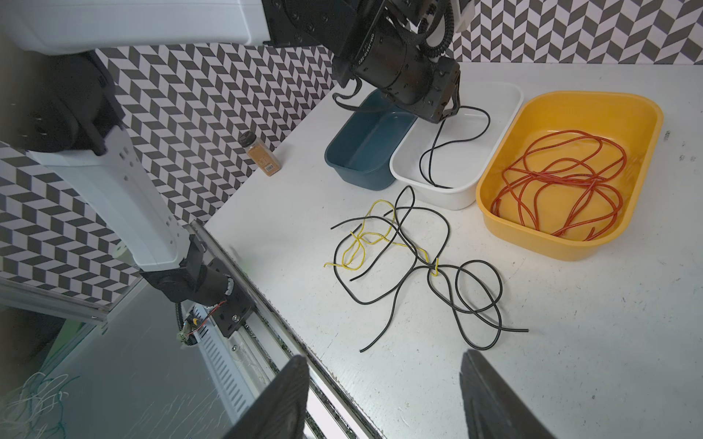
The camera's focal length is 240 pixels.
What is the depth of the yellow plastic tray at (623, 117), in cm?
35.7
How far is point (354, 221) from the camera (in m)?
0.507
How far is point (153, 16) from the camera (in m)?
0.204
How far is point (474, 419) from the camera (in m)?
0.082
